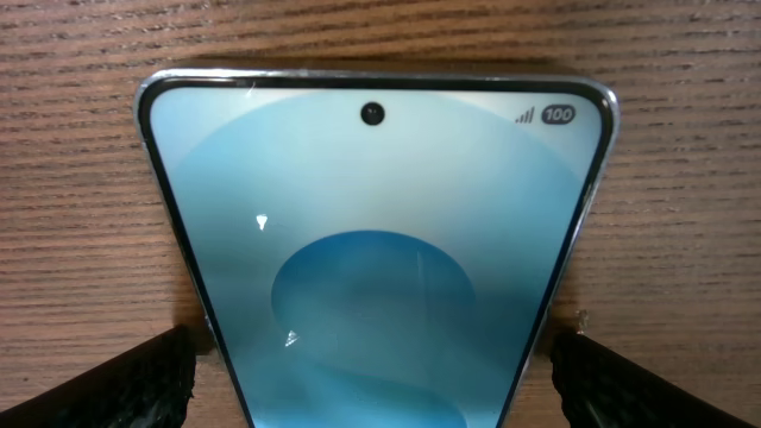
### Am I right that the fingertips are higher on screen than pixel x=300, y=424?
yes

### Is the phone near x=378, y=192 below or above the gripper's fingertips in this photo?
above

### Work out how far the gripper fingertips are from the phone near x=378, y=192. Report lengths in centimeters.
4.8

